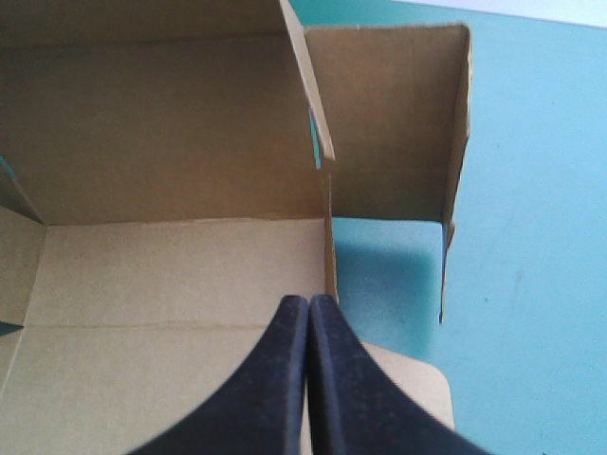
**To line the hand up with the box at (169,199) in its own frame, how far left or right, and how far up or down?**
0.120 m left, 0.068 m down

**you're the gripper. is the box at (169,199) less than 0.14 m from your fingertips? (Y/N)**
N

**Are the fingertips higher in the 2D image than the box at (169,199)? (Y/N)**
N

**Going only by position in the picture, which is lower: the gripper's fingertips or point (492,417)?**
point (492,417)

